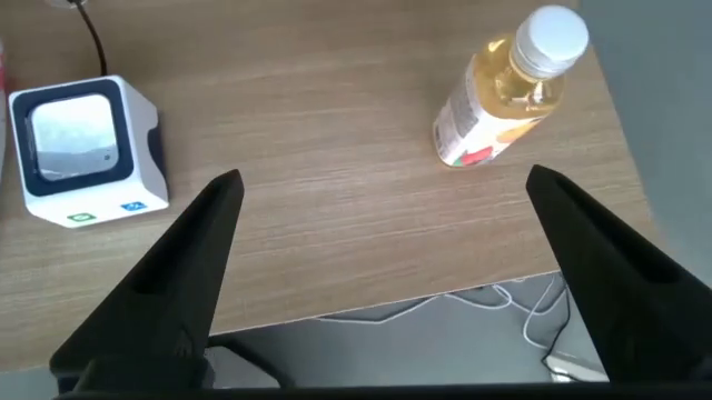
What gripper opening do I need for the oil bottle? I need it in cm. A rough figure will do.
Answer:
7
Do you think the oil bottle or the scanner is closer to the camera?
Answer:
oil bottle
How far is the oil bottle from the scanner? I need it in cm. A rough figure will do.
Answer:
33
